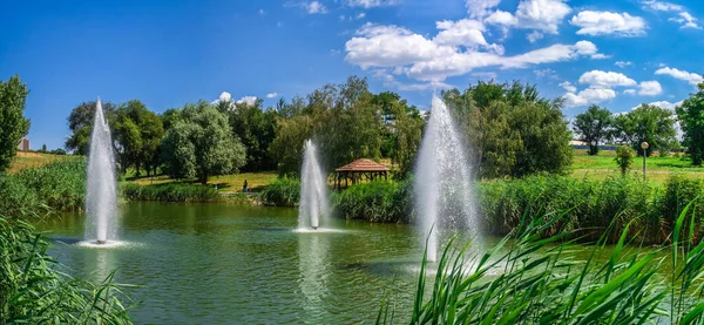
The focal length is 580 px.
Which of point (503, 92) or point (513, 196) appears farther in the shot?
point (503, 92)

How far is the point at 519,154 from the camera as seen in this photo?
38594 millimetres

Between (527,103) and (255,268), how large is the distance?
101 ft

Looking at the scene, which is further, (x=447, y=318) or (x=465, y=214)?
(x=465, y=214)

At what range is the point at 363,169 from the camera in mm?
39594

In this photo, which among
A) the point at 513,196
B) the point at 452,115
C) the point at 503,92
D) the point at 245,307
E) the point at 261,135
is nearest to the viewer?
the point at 245,307

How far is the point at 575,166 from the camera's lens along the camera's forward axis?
58.6m

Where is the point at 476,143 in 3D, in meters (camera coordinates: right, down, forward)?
(8.21, -1.23, 38.34)

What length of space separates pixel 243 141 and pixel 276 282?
58516mm

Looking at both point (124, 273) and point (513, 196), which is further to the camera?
point (513, 196)

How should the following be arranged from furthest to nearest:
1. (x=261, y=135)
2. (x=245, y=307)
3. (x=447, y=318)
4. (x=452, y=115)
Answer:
(x=261, y=135) > (x=452, y=115) > (x=245, y=307) > (x=447, y=318)

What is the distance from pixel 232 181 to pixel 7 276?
55.0 meters

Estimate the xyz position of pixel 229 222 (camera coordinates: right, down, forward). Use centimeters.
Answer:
(-565, 276, 2688)

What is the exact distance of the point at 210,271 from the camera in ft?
44.5

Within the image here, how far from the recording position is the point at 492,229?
21.0m

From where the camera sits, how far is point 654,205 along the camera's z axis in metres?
17.0

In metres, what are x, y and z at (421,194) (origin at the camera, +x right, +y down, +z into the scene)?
(2.76, 1.25, 23.06)

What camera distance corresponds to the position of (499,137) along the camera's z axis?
38.2 m

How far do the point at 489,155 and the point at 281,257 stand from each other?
79.5 feet

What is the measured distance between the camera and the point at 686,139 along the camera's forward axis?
63.8 metres

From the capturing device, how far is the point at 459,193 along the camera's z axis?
22656mm

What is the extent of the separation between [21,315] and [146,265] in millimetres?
9063

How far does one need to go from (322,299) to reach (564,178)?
12.6 meters
